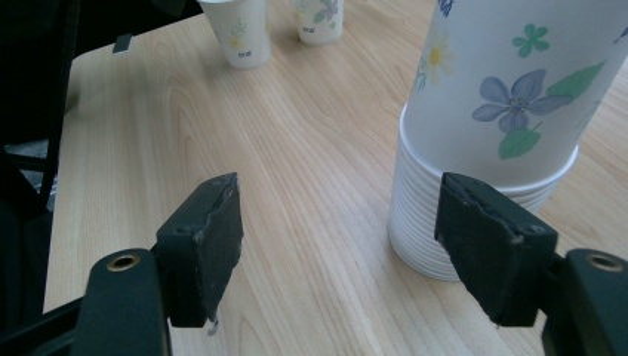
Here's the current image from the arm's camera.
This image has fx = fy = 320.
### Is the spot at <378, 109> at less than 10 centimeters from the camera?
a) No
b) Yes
a) No

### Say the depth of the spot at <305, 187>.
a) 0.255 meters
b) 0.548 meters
a) 0.255 meters

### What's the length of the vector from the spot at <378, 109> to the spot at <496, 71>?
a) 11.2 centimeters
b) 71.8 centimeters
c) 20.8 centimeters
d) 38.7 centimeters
c) 20.8 centimeters

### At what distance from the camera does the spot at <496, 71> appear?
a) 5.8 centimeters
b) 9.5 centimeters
b) 9.5 centimeters

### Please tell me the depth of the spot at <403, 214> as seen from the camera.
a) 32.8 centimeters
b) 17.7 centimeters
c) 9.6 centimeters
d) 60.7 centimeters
b) 17.7 centimeters

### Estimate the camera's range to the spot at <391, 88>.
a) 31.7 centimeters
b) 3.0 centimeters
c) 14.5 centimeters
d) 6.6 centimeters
a) 31.7 centimeters

